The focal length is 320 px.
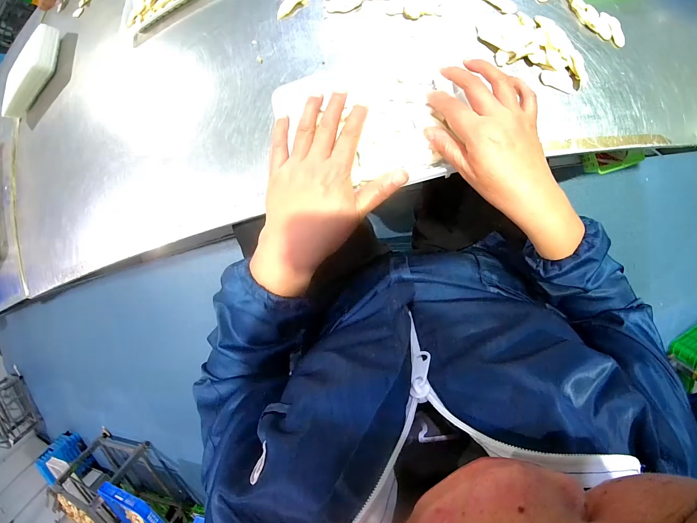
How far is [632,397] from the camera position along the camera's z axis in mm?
123

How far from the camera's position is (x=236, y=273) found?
30.1 centimetres

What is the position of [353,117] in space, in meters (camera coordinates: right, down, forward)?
(0.001, -0.145, 0.299)

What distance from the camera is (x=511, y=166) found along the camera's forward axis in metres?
0.234

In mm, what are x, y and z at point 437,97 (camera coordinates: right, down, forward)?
(83, -160, 272)

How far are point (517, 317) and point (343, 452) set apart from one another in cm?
15.2

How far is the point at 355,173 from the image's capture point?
33.3cm

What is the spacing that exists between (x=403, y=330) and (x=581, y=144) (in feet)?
1.058

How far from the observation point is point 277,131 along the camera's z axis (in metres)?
0.302

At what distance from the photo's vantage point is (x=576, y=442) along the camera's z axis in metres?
0.102

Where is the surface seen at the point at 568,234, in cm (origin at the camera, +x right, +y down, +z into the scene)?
(19.9, -2.3, 23.8)

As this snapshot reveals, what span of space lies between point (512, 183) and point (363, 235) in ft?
0.848

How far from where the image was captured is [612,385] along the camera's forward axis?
0.449ft

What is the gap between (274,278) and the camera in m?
0.281

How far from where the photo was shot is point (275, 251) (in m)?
0.276

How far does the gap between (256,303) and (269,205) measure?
93 mm

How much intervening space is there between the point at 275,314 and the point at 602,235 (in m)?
0.322
